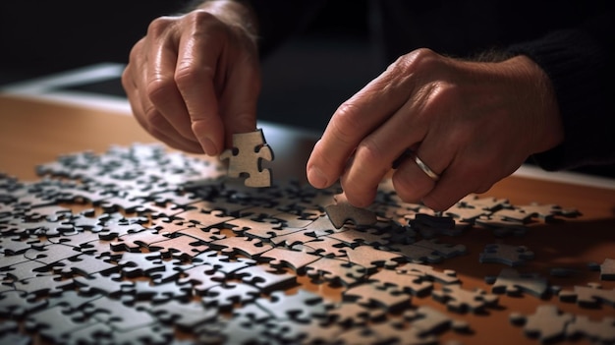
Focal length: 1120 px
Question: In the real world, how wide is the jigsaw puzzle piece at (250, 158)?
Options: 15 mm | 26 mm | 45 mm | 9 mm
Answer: 26 mm

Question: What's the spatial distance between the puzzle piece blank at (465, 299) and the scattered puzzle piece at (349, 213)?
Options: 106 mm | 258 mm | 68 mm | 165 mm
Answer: 106 mm

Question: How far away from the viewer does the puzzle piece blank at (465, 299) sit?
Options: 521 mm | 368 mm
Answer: 521 mm

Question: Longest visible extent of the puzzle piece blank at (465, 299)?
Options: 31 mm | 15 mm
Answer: 31 mm

